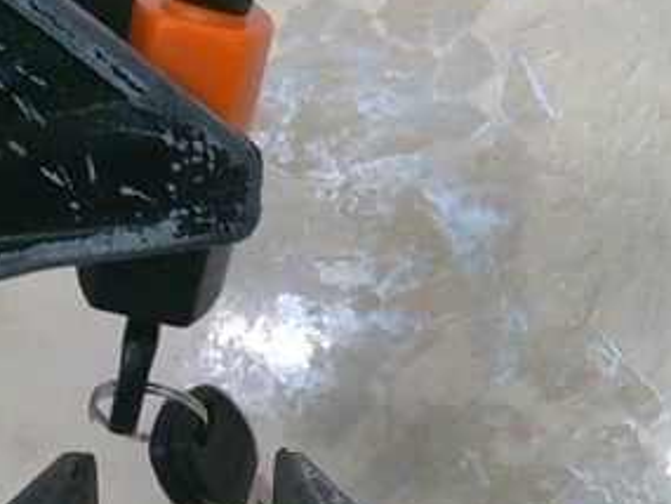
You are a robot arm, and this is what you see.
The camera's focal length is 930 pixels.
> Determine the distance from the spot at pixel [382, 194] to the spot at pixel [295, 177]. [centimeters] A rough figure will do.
I get 3cm.
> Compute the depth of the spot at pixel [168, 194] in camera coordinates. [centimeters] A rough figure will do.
The spot at pixel [168, 194] sits about 12cm away.
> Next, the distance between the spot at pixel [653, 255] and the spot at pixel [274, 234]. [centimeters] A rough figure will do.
10cm or so.
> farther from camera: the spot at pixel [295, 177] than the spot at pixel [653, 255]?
Yes
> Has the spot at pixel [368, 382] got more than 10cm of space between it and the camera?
Yes
